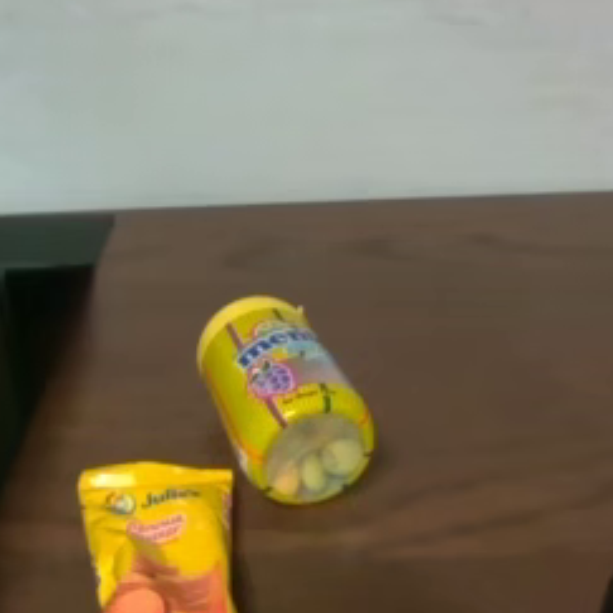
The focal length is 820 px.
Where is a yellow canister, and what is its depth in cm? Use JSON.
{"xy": [293, 409], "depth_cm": 31.1}
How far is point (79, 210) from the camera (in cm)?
62.4
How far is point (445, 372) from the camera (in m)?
0.417
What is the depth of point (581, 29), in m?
0.543
